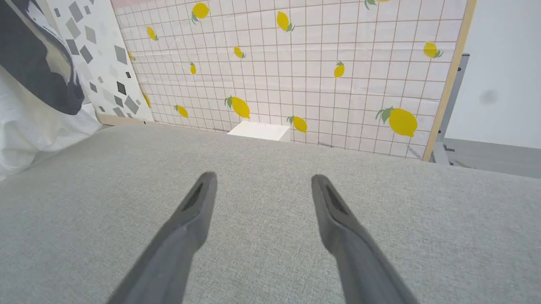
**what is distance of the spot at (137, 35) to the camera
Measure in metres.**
1.027

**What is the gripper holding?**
Nothing

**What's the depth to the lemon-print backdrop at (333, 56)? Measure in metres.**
0.761

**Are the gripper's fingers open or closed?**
The gripper's fingers are open, with a gap between them.

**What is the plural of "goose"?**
Geese

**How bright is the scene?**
The scene is brightly and fairly evenly lit.

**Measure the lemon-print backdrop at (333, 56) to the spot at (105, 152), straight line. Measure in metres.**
0.671

